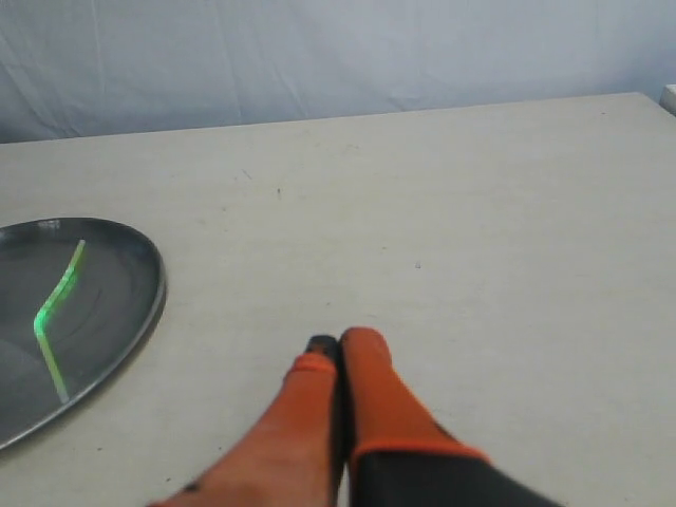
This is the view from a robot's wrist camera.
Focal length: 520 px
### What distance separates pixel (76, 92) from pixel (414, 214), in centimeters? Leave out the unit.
49.4

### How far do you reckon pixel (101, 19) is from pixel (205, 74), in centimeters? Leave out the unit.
13.2

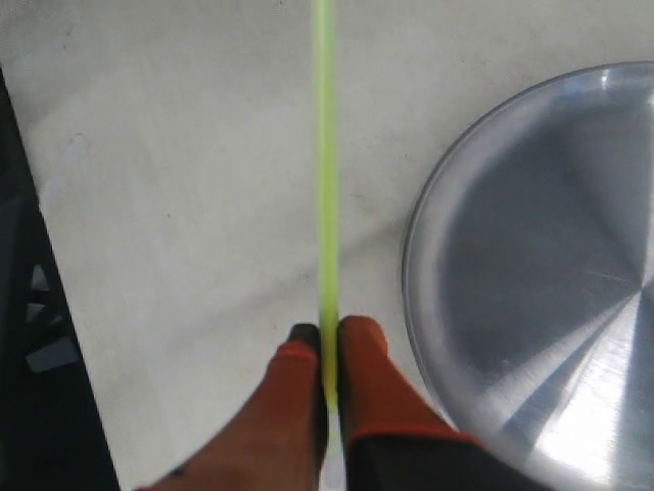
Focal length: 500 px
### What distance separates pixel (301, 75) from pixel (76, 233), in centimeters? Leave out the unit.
20.4

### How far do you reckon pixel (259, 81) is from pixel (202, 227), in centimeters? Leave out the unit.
11.4

